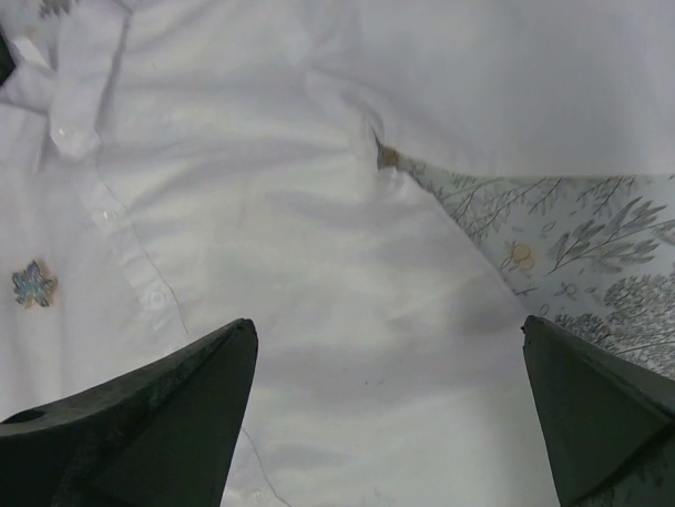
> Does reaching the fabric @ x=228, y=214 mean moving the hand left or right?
The fabric @ x=228, y=214? left.
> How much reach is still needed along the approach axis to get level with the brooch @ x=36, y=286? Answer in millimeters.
Approx. 173 millimeters.
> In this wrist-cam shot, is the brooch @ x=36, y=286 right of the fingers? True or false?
false
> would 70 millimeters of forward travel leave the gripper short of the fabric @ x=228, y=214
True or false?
true
